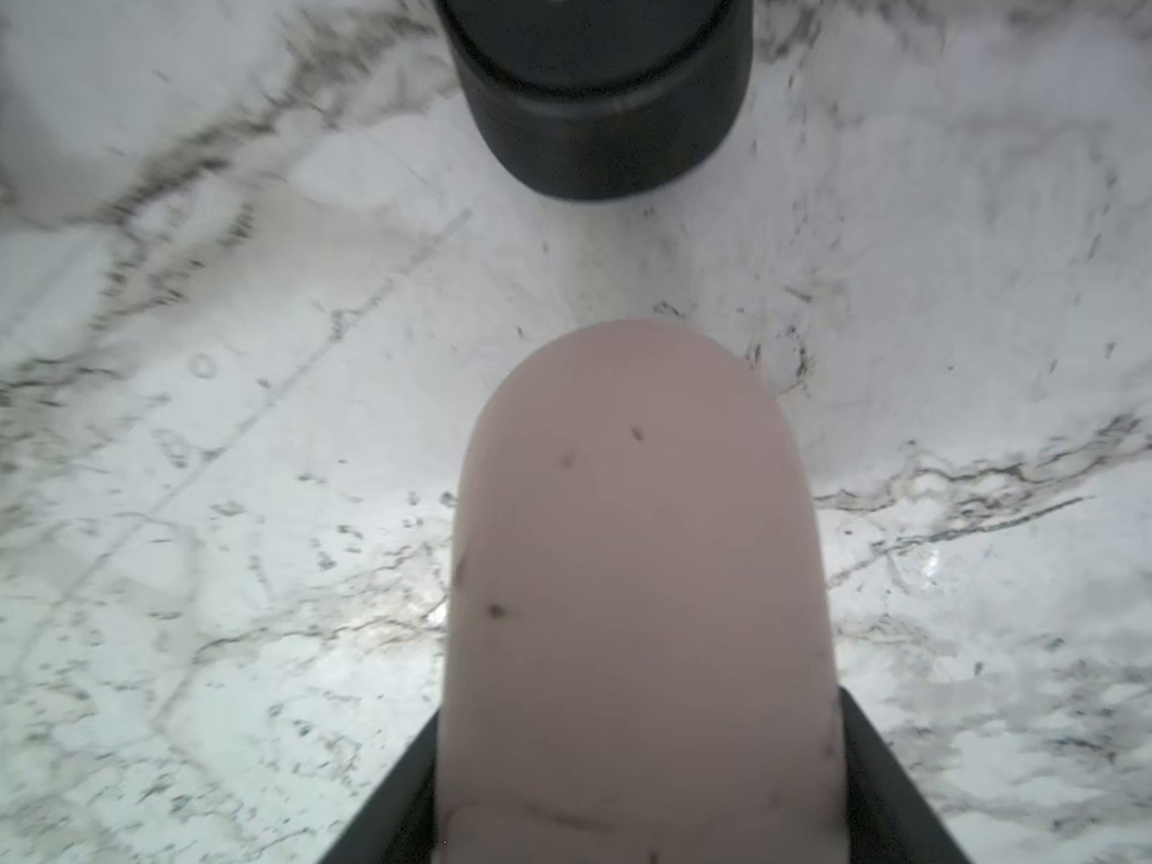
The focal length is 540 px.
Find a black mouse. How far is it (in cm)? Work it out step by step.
Position in the image: (598, 85)
Opposite edges: (460, 80), (748, 80)
Size in pixels = 748 - 460 = 288 px
Actual size ≈ 5.4 cm
Distance from the camera = focal length · actual size / size in pixels = 540 · 5.4 / 288 = 10.1 cm
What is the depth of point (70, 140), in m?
0.12
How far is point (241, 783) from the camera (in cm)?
15.8
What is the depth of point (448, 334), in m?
0.13
